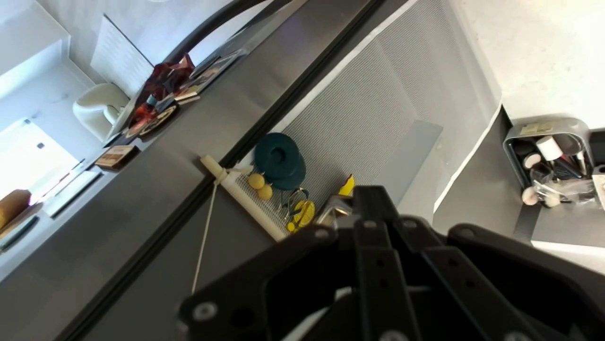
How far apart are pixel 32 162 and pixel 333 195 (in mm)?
6089

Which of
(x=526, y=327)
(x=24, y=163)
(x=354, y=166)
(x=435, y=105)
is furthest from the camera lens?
(x=24, y=163)

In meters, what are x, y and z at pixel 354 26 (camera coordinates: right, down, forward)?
(0.078, -0.229, 0.549)

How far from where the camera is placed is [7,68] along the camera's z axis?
15.796ft

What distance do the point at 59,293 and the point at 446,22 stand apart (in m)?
0.672

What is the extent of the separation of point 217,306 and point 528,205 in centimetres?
99.1

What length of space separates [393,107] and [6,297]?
511 mm

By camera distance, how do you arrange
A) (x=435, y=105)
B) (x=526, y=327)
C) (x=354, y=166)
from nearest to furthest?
(x=526, y=327), (x=354, y=166), (x=435, y=105)

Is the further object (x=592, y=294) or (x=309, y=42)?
(x=309, y=42)

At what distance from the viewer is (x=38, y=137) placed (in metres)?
5.161

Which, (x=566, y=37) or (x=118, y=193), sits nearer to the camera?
(x=118, y=193)

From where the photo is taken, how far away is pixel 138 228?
34.3 cm

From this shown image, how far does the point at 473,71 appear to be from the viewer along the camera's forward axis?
67.5 centimetres

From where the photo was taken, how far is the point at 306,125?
45.9 centimetres

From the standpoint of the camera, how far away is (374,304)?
0.079 metres

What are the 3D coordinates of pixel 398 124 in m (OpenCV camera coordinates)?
(0.149, -0.074, 0.555)

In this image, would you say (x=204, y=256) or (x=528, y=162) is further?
(x=528, y=162)

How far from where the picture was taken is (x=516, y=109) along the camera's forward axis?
0.800m

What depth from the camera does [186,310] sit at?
0.085 metres

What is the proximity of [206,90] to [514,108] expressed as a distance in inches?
28.06

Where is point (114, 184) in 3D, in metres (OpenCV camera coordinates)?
(-0.186, 0.013, 0.338)

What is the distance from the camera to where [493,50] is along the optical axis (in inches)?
28.75

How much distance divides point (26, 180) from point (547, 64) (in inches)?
245.27
